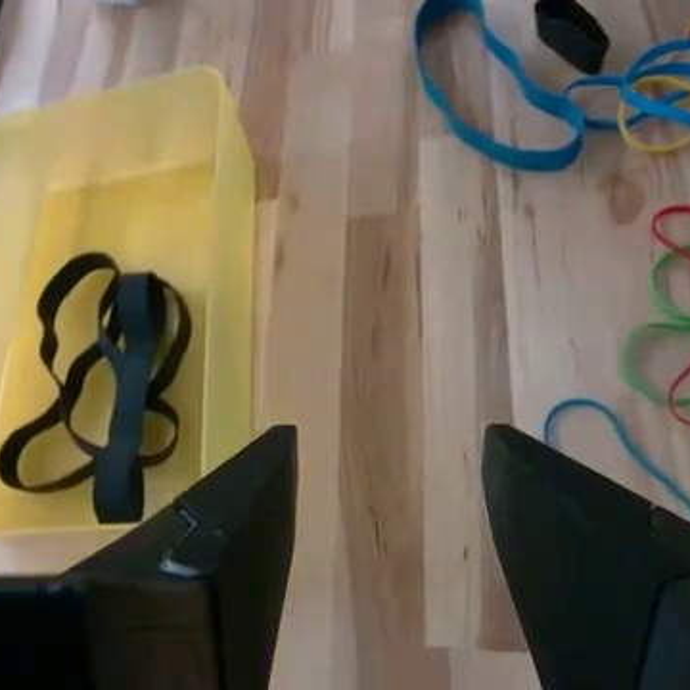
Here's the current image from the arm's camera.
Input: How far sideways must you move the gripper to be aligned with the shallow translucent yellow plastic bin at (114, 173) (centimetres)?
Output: Roughly 17.0 centimetres left.
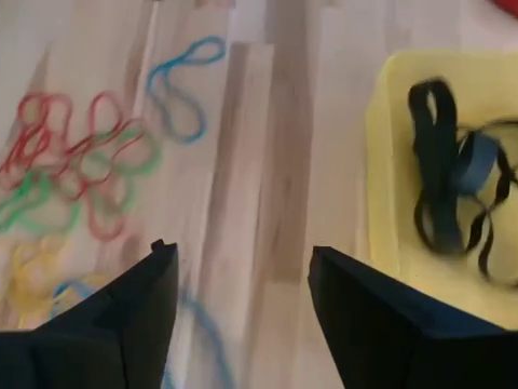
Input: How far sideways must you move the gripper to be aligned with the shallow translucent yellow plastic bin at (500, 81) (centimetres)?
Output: Roughly 25.0 centimetres right.
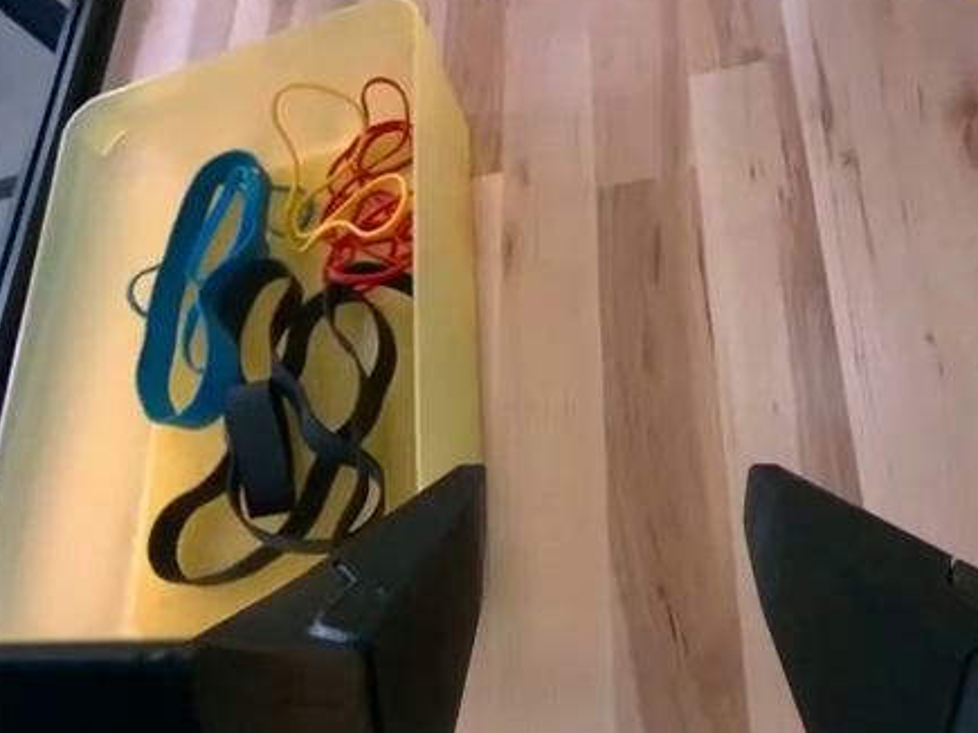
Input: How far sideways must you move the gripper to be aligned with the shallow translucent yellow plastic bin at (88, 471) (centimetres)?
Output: Roughly 22.0 centimetres left.
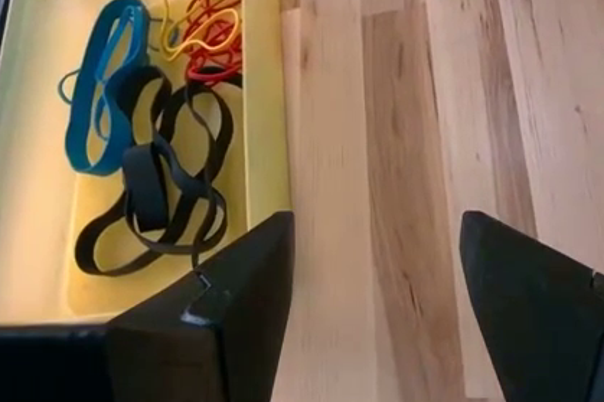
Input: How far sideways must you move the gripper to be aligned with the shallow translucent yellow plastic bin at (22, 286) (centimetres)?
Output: Roughly 21.5 centimetres left.
